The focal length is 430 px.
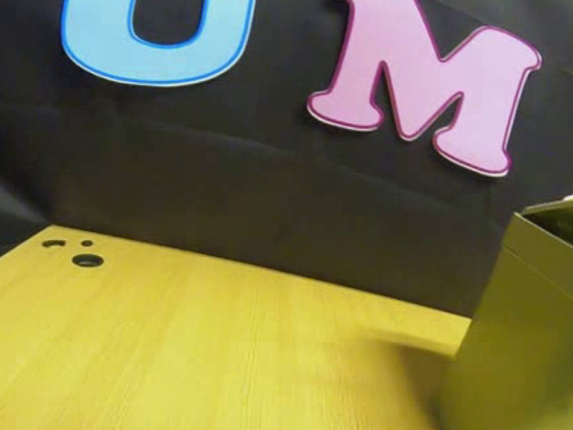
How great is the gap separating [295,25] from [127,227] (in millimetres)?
496

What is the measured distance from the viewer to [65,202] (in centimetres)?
69.8

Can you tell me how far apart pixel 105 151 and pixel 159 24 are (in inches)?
10.36

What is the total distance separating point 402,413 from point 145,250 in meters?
0.557

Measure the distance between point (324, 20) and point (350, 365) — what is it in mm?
582

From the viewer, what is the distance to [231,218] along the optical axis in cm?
73.3

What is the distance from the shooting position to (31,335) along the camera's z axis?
0.415 meters

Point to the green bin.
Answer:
(549, 378)

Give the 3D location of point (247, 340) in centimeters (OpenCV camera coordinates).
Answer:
(-4.9, 18.9, 54.3)

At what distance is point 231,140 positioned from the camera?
0.676 m

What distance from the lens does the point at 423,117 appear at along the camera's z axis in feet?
2.179

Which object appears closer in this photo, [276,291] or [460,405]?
[460,405]

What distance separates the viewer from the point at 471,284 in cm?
78.1

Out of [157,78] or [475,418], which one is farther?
[157,78]

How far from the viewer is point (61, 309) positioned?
0.490m

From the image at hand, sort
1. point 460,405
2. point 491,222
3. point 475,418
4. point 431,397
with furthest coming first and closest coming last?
point 491,222
point 431,397
point 460,405
point 475,418

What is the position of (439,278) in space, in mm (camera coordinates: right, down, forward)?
(294, 115, 768)

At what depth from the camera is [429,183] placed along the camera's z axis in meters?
0.706
